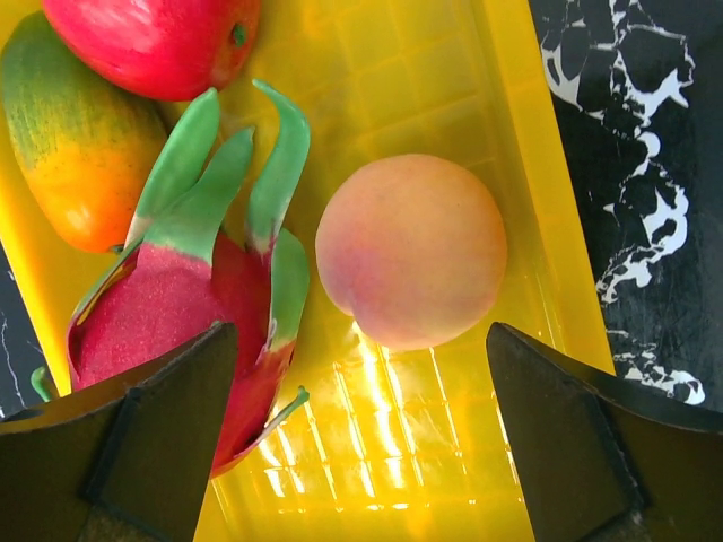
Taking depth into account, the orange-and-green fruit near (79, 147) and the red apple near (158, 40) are 0.062 m apart.
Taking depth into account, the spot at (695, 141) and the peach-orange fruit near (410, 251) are 0.127 m apart.
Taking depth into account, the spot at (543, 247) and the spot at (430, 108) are 0.091 m apart.
